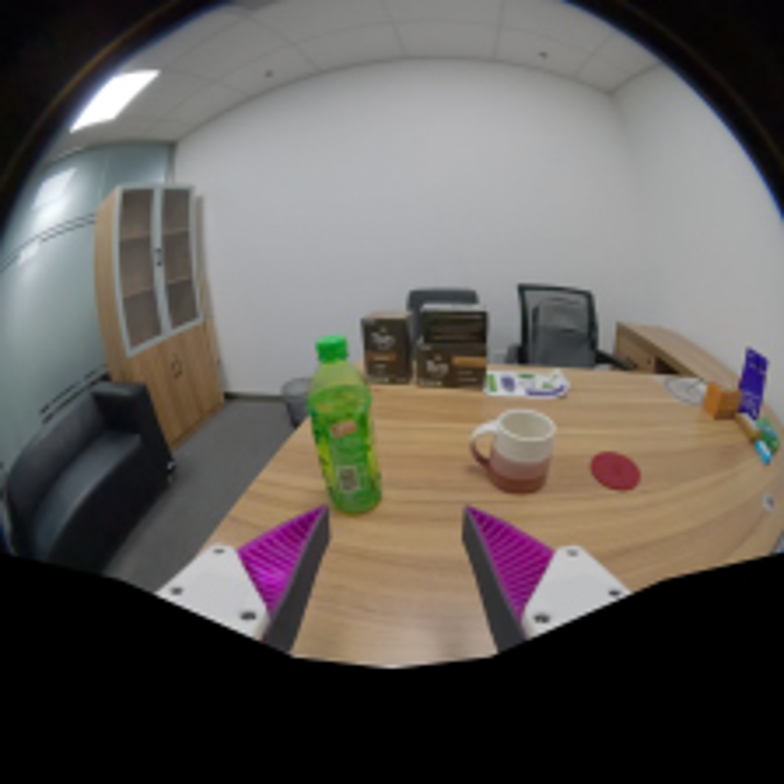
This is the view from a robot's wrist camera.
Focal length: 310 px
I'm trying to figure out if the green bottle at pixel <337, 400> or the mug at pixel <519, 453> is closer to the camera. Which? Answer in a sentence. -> Of the mug at pixel <519, 453> and the green bottle at pixel <337, 400>, the one nearer the lens is the green bottle.
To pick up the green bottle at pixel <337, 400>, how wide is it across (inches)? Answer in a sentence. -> Width-wise, the green bottle at pixel <337, 400> comes in at 2.1 inches.
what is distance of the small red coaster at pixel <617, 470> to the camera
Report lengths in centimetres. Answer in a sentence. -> The range from the camera to the small red coaster at pixel <617, 470> is 33.6 centimetres.
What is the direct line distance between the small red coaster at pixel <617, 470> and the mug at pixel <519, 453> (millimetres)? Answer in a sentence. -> From the small red coaster at pixel <617, 470> to the mug at pixel <519, 453> it is 186 millimetres.
